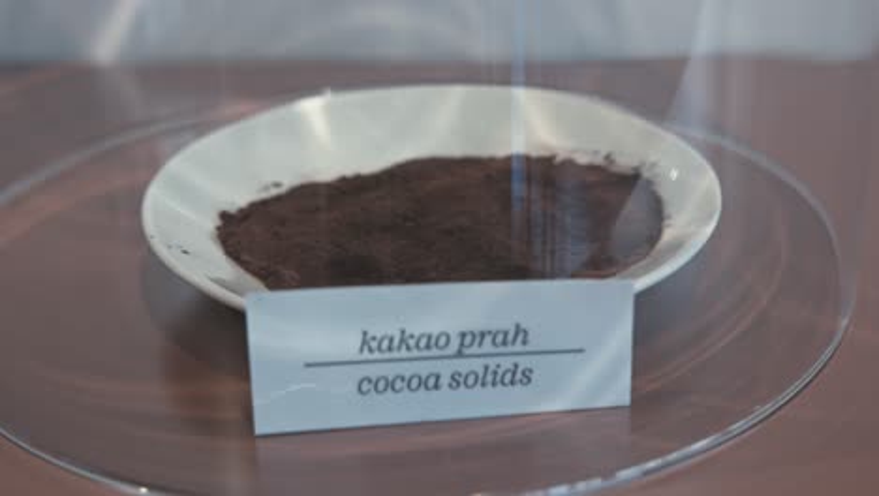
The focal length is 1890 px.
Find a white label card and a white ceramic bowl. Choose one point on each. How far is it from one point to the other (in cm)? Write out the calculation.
White label card: at (438, 352), depth: about 40.1 cm
White ceramic bowl: at (408, 136), depth: about 51.8 cm
Offset across the image: about 5.3 cm
Depth offset = 51.8 - 40.1 = 11.7 cm
Total distance = sqrt(offset across the image^2 + depth offset^2) = sqrt(5.3^2 + 11.7^2) = 12.8 cm
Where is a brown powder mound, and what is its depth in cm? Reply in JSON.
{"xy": [447, 224], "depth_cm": 45.0}
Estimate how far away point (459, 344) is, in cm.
40.0
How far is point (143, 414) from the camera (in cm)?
41.7
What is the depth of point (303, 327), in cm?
39.7
